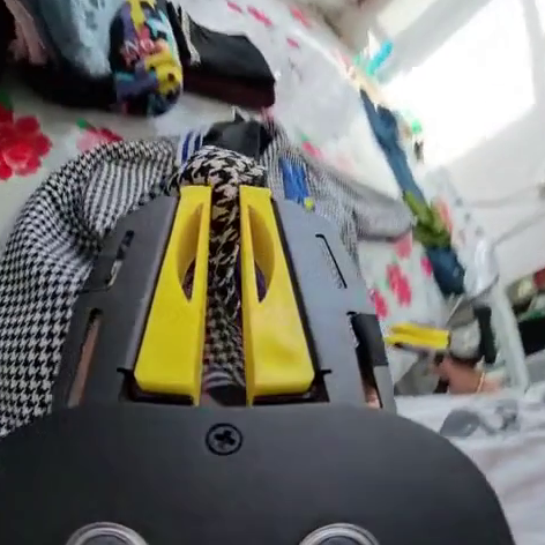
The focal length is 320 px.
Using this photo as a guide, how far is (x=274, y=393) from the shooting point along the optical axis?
7.1 cm

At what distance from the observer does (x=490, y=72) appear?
4.658ft

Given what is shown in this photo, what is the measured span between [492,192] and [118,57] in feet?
6.367

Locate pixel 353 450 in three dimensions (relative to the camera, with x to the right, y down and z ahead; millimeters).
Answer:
(15, 33, 55)

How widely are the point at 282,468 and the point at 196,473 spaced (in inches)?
0.55

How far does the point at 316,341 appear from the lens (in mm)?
77

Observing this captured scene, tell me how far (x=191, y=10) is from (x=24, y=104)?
71.4 centimetres

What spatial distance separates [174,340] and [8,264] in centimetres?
34.3

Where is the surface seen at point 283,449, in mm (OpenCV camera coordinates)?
(2, 32, 55)

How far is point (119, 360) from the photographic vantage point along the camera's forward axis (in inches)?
2.63

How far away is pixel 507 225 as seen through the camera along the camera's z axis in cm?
158.7

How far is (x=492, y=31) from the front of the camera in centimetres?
130.9

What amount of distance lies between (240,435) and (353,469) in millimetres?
21

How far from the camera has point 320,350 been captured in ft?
0.247

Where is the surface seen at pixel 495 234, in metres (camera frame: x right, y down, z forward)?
(1.289, -0.139, 1.645)

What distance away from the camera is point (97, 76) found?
395 mm

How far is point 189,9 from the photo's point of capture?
30.27 inches

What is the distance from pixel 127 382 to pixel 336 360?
4.6cm
